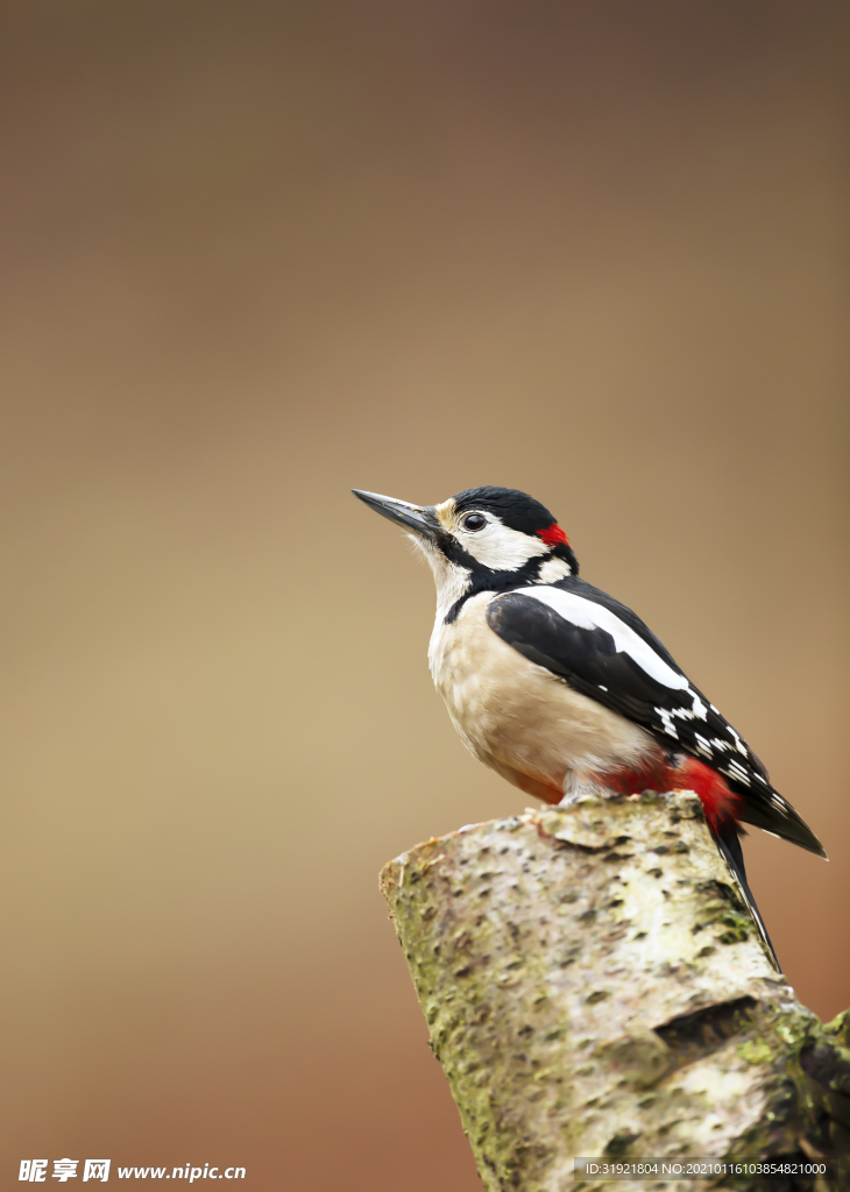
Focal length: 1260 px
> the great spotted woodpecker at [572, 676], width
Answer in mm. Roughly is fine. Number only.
66
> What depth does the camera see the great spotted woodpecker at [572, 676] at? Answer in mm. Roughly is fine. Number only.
388
